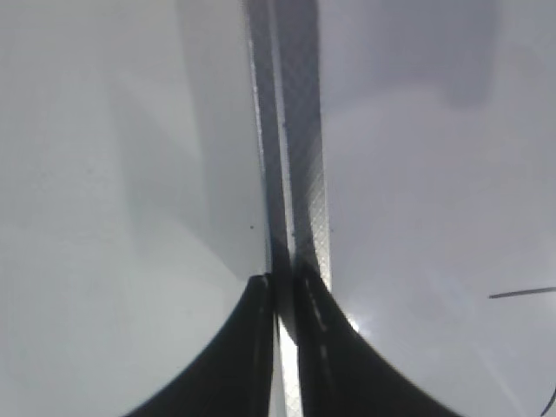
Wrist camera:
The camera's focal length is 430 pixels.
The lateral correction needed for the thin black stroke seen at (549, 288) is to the right.
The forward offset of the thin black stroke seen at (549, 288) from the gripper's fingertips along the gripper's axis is 0.029 m.
